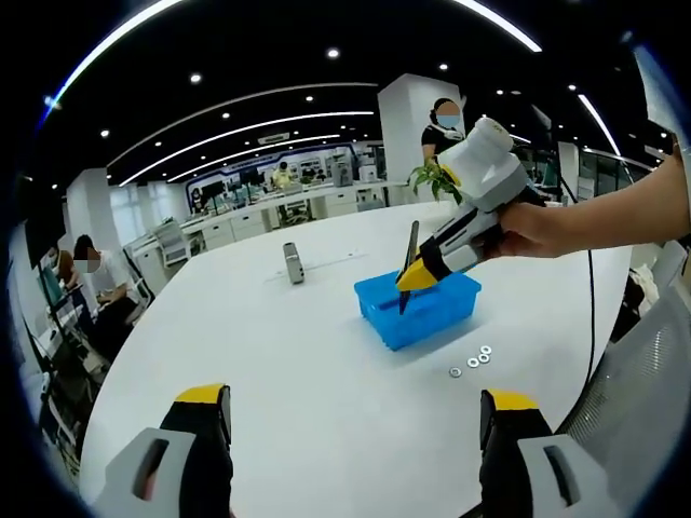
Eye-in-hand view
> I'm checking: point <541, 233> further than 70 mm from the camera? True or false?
true
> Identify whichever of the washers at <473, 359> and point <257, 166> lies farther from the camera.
point <257, 166>
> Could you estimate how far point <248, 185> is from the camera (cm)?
roughly 438.6 cm
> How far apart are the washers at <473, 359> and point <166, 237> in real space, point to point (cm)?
roughly 293.0 cm
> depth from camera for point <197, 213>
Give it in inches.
roughly 162.3 in
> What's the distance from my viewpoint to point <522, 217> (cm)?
roughly 16.3 cm
